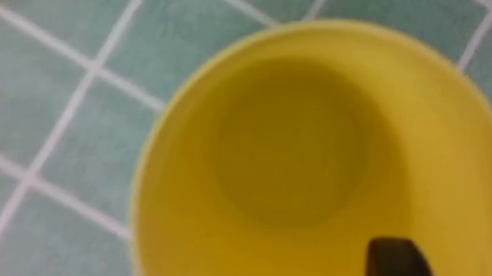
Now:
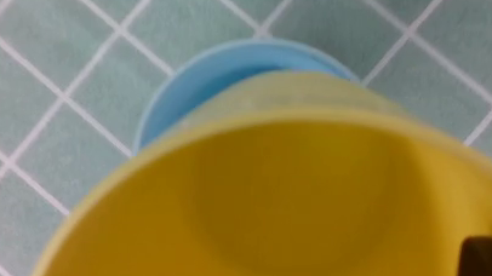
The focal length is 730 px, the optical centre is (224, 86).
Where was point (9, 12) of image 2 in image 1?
out of view
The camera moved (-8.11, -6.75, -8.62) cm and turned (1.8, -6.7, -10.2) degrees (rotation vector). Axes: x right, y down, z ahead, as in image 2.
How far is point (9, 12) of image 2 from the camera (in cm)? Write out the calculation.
In image 1: out of view, so can't triangulate
Estimated depth ≈ 33.6 cm
